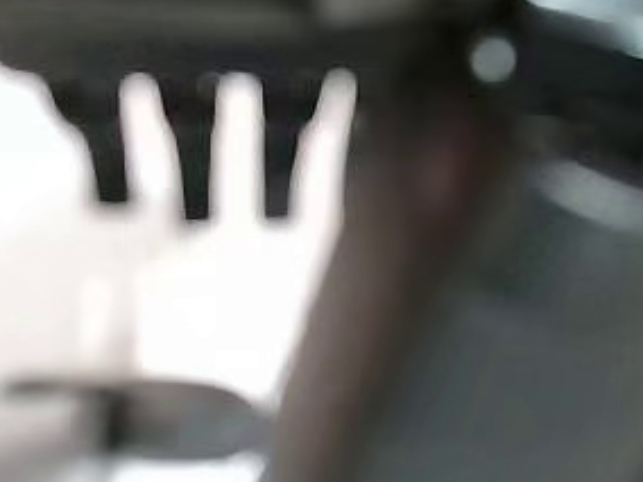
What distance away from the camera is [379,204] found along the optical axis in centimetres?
7.0

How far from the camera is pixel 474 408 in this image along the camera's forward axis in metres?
0.065

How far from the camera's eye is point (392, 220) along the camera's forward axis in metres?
0.067

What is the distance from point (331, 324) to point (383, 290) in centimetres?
1.1

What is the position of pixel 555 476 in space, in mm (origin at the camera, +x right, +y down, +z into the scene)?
(22, 23, 67)

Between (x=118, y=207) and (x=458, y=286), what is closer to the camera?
(x=458, y=286)

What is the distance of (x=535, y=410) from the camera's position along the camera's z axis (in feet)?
0.209

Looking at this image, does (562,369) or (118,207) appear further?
(118,207)

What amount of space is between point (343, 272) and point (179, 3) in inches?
1.31

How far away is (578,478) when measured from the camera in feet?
0.221

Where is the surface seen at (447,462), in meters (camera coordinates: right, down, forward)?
(0.012, 0.022, 0.069)

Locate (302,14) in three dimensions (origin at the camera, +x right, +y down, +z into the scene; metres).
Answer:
(-0.002, -0.019, 0.058)

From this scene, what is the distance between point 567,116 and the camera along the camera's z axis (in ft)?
0.183

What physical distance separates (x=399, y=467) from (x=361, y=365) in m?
0.011

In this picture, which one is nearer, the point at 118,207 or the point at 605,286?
the point at 605,286

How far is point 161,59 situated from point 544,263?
41 mm

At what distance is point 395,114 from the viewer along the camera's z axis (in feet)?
0.227

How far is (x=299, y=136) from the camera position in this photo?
0.156 m

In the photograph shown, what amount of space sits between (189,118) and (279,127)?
0.072ft

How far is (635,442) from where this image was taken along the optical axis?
0.215ft
